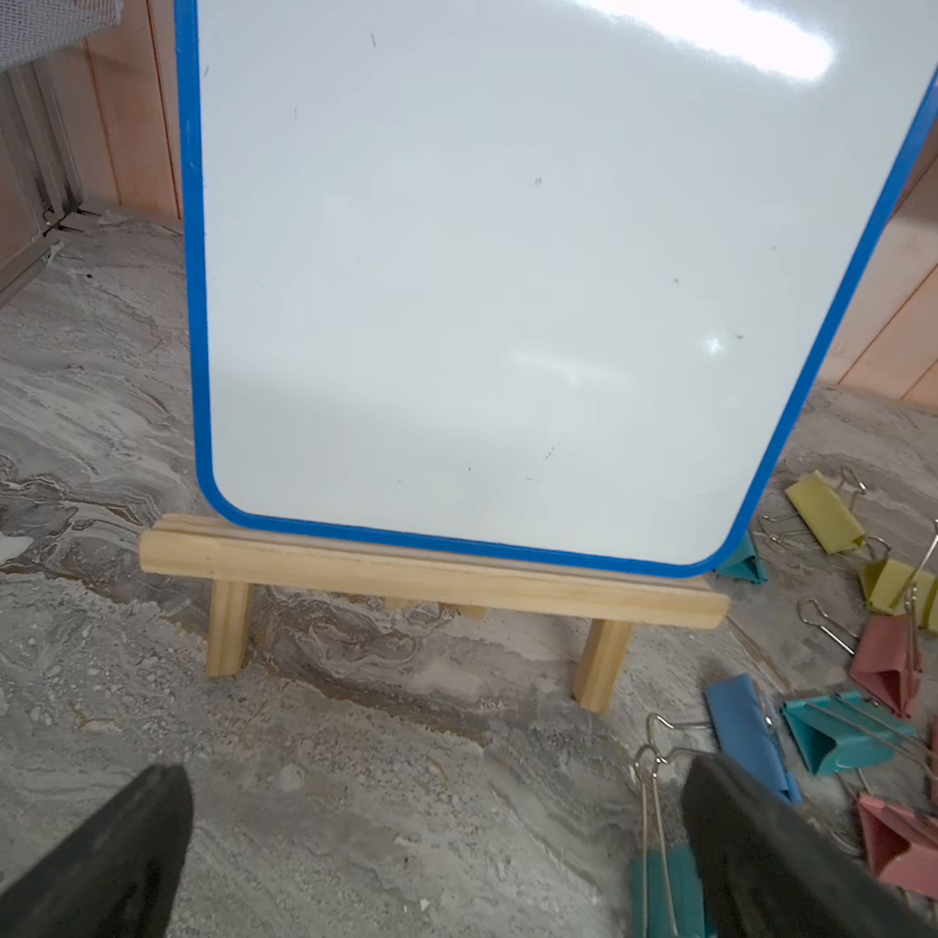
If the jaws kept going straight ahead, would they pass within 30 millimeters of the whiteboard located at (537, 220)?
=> no
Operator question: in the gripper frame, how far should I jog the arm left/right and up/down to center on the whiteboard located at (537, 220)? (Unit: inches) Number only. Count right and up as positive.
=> 1.2, 3.2
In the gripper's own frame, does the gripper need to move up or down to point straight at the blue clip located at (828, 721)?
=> down
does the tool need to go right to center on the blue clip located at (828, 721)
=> yes
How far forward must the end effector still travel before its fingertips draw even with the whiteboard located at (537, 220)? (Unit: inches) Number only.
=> 4.4
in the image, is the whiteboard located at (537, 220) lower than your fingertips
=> no
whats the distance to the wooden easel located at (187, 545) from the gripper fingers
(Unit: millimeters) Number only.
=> 126
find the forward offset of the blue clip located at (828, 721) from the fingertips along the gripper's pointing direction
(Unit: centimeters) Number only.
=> 12.6
